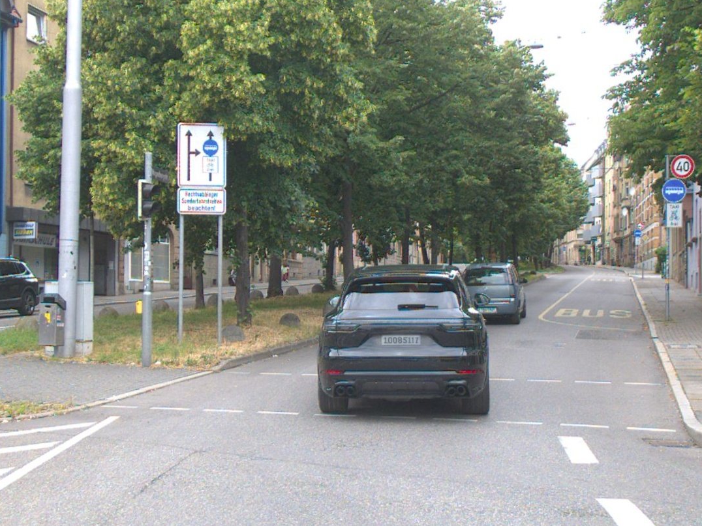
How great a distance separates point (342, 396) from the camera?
445 inches

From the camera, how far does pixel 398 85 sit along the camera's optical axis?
98.6 ft

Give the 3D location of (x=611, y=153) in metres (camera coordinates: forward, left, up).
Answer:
(32.04, -7.81, 3.13)

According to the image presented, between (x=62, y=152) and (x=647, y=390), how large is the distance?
42.1ft

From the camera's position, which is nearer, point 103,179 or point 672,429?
point 672,429

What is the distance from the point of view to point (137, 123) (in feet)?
64.0

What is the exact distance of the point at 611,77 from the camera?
31.5m

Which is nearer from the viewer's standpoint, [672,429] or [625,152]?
[672,429]

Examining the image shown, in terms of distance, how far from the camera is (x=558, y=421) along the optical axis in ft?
38.4

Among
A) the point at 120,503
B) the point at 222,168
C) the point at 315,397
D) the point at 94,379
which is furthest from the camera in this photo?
the point at 222,168

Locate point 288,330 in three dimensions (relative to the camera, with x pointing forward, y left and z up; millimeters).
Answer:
(22661, 1360, -1384)

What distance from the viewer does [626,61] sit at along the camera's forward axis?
31.3m

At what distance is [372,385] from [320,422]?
0.70 meters

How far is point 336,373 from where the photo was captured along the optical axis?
37.0 ft

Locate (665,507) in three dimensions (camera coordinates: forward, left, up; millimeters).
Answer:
(7370, -2175, -1617)

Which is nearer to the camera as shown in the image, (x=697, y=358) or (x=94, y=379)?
(x=94, y=379)

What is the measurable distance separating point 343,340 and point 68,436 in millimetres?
3011

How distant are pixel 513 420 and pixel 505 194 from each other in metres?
32.2

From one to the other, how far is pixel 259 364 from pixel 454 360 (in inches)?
298

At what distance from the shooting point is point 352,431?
10879 mm

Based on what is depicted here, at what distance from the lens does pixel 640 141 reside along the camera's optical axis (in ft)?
104

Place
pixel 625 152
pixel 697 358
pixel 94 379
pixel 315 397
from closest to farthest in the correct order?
pixel 315 397, pixel 94 379, pixel 697 358, pixel 625 152

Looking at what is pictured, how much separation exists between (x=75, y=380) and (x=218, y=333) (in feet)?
21.9
